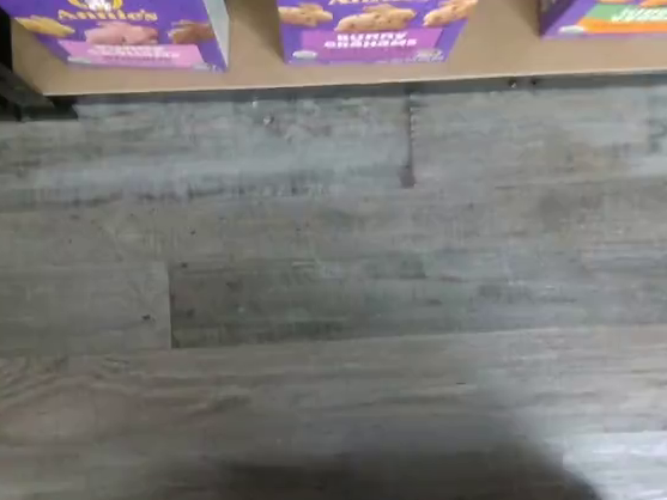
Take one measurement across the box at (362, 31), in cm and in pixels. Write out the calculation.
Actual size ≈ 13.6 cm
Edge pixels: (282, 31), (461, 31)
Size in pixels = 461 - 282 = 179 px
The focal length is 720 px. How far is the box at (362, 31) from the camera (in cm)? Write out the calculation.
Depth = focal length * actual size / size in pixels = 720 * 13.6 / 179 = 54.7 cm
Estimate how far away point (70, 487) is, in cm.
70.1
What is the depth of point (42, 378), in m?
0.702
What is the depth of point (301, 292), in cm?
69.3
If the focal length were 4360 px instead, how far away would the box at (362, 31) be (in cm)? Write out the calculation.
Depth = focal length * actual size / size in pixels = 4360 * 13.6 / 179 = 331.3 cm
